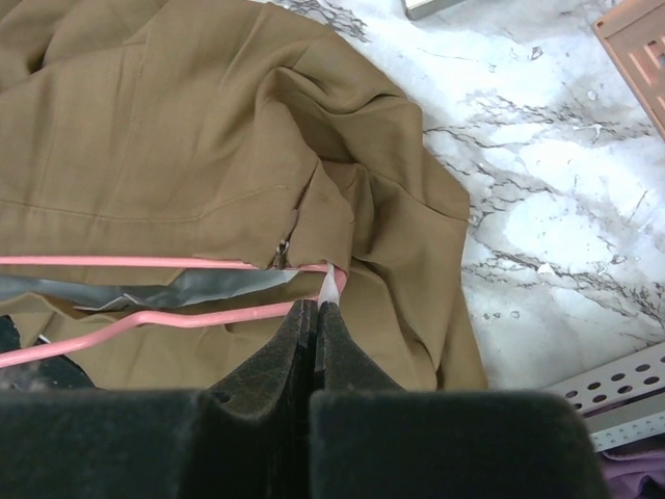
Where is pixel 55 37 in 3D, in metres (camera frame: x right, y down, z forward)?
(-0.190, -0.145, 0.309)

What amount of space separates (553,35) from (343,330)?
0.796ft

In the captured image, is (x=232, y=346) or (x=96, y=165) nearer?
(x=96, y=165)

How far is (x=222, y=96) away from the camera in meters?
0.275

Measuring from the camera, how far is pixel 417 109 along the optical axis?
0.259 metres

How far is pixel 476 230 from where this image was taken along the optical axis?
30.1 centimetres

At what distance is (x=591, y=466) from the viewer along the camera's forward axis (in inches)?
1.19

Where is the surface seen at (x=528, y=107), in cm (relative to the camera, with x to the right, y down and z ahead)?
(12.0, -8.7, 27.4)

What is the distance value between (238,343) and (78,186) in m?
0.158

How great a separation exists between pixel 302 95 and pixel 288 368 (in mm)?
207

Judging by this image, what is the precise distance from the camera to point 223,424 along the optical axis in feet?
0.132

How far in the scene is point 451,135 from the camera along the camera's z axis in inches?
11.42

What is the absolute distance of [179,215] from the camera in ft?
0.914

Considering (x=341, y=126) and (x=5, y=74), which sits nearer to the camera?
(x=341, y=126)

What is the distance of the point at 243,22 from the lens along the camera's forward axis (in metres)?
0.266

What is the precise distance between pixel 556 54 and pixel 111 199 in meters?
0.285

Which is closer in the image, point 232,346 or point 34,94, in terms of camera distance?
point 34,94

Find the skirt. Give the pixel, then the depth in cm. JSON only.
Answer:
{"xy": [154, 134], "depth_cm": 28.1}
